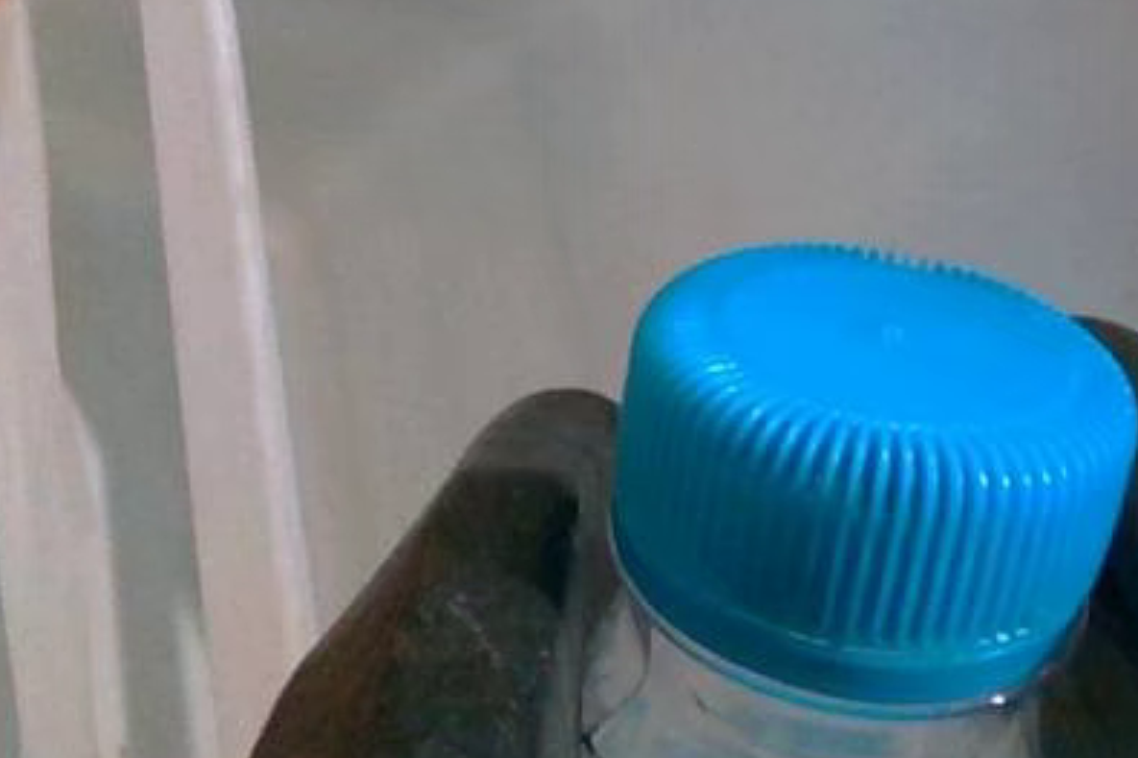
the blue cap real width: 1.1 inches
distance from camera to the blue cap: 2.3 inches
